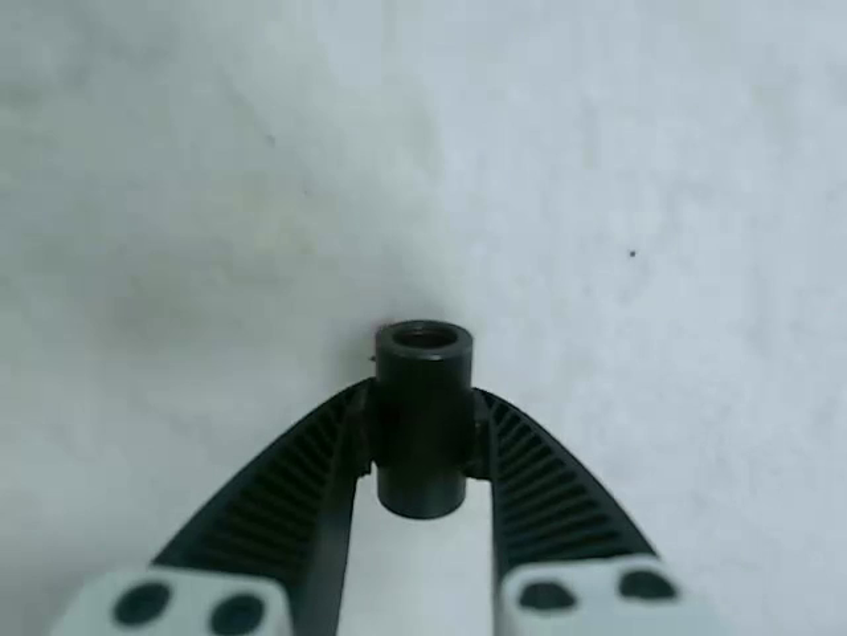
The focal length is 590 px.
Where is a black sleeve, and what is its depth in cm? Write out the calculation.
Pixel: (421, 424)
Opposite edges: (426, 319), (426, 518)
Size in pixels = 518 - 319 = 199 px
Real size ≈ 4.0 cm
Depth = focal length · real size / size in pixels = 590 · 4.0 / 199 = 11.9 cm
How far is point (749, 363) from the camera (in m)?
0.131
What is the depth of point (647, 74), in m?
0.107
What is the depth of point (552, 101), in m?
0.109
